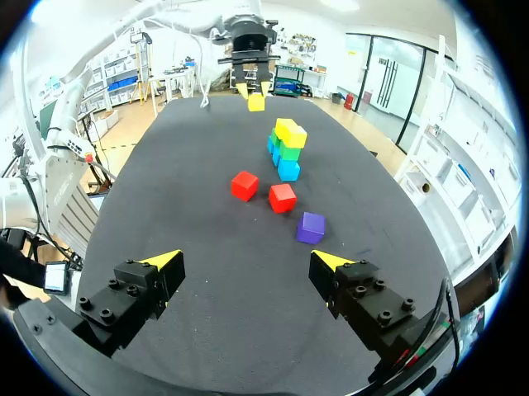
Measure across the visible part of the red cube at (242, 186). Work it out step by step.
Actual size ≈ 3.9 cm
Opposite edges: (237, 196), (250, 174)
Size in the image = sqrt((250 - 237)^2 + (196 - 174)^2) = 26 px
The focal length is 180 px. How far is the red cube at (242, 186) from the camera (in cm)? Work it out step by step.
Distance = focal length * actual size / size in the image = 180 * 3.9 / 26 = 27.0 cm
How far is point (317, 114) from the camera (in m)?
0.62
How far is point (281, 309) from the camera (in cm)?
15.7
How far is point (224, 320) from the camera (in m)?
0.14
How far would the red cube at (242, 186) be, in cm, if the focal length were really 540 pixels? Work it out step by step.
Distance = focal length * actual size / size in the image = 540 * 3.9 / 26 = 81.0 cm
